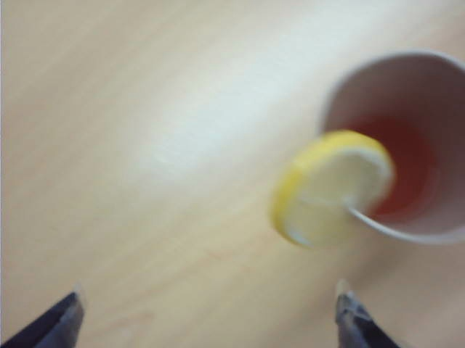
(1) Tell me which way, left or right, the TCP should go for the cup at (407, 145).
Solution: right
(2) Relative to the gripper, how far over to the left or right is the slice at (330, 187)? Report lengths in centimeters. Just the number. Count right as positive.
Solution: +4.2
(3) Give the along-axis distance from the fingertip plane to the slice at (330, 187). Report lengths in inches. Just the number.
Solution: 1.5
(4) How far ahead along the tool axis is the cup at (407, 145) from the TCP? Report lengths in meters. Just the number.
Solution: 0.112
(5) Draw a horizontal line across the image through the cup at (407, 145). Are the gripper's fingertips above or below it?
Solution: below
